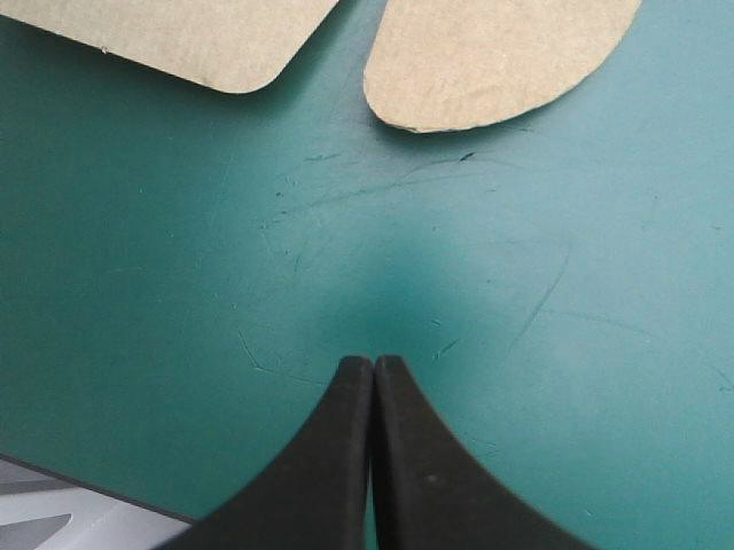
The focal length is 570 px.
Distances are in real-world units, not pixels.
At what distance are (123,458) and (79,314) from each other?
6.5cm

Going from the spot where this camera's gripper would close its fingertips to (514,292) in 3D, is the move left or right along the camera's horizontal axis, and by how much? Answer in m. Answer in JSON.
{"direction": "right", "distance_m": 0.060}

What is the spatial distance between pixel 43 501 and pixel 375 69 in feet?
0.753

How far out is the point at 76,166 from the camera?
245 mm

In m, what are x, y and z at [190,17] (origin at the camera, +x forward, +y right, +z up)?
(0.232, -0.071, 0.094)

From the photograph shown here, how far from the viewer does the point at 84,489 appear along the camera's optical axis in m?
0.247

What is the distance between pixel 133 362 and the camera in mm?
244

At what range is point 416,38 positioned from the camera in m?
0.227

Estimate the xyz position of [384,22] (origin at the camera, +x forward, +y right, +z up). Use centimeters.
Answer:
(22.9, 0.8, 9.1)

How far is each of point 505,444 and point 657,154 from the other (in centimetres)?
13.3

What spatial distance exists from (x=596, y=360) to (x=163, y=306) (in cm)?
18.2

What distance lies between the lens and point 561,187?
23.3cm

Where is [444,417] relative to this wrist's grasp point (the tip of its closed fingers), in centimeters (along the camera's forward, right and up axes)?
(11.3, 3.1, -3.8)

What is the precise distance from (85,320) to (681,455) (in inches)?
9.95

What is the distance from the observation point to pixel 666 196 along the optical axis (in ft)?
0.754

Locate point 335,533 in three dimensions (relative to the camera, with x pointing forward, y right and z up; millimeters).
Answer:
(61, -3, -31)

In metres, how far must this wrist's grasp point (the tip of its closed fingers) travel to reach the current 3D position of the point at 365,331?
0.116

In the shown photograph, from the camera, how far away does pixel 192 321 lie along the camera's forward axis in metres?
0.243

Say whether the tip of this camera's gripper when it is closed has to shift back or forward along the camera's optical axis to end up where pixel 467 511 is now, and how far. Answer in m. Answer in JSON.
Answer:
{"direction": "back", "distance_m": 0.055}

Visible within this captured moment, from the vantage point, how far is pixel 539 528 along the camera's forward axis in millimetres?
63

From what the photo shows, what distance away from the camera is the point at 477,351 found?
23.5 centimetres

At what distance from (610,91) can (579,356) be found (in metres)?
0.109
